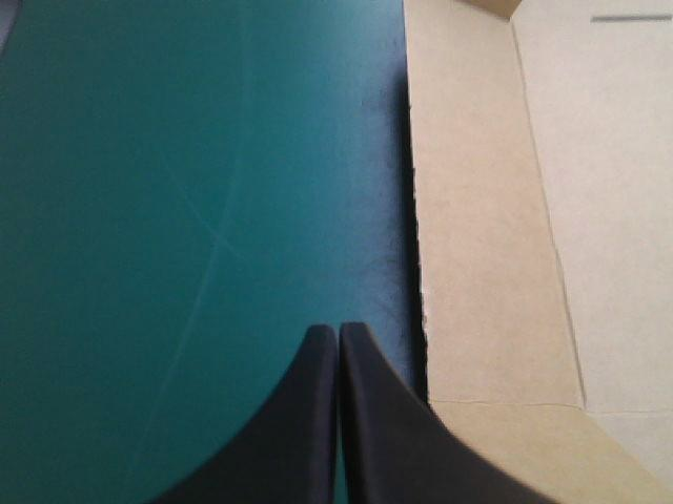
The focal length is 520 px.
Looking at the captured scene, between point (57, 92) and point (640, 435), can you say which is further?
point (57, 92)

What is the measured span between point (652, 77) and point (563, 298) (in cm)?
18.8

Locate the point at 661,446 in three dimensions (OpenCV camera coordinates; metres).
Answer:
(0.173, 0.116, 0.275)

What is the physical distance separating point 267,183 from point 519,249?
0.17 m

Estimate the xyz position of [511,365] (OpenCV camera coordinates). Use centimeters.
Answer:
(10.1, 7.9, 29.4)

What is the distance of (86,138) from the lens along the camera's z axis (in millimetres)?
369

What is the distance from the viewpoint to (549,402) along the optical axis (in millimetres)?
286

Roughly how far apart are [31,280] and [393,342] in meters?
0.23

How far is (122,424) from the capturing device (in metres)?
0.29

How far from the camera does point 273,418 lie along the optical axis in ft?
0.26

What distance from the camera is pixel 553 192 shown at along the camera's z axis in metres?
0.34

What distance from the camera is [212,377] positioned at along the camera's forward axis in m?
0.30

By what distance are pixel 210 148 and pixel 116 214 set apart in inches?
3.00

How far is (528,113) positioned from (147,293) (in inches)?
11.06

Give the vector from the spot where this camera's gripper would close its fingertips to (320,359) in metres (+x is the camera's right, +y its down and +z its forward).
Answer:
(-0.004, -0.006, -0.023)

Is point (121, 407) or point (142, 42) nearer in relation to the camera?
point (121, 407)

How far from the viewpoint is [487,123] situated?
36.0 cm

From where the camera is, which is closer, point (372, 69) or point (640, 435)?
point (640, 435)

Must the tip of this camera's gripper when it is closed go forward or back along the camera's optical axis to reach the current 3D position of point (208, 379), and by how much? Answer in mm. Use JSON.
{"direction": "forward", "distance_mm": 177}

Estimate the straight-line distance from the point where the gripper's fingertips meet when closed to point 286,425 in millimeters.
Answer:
44

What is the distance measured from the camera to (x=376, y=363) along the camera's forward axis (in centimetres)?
9.6

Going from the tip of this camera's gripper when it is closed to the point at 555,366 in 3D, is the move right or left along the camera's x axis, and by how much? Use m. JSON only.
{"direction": "right", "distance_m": 0.123}

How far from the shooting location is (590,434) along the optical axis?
276mm

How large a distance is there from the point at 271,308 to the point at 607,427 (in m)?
0.19

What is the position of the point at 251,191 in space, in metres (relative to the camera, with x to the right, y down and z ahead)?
(-0.054, -0.023, 0.346)
